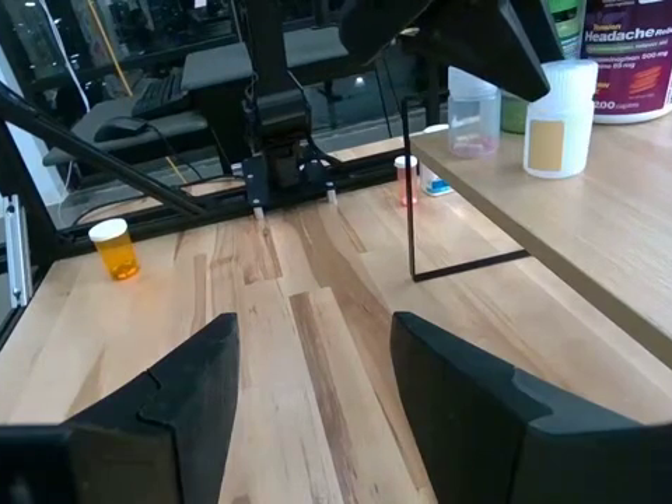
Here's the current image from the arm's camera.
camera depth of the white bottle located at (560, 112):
0.248 metres
